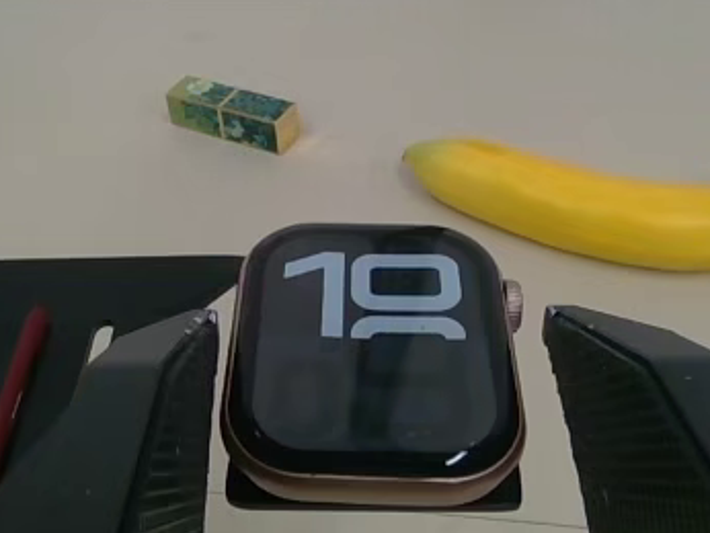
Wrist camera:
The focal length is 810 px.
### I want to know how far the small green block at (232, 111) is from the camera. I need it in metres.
0.417 metres

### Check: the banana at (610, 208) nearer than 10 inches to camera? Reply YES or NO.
NO

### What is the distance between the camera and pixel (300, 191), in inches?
15.7 inches

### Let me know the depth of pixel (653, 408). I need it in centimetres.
7.6 centimetres

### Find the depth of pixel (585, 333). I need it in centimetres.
9.7 centimetres

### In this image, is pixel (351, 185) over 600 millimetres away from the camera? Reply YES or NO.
NO

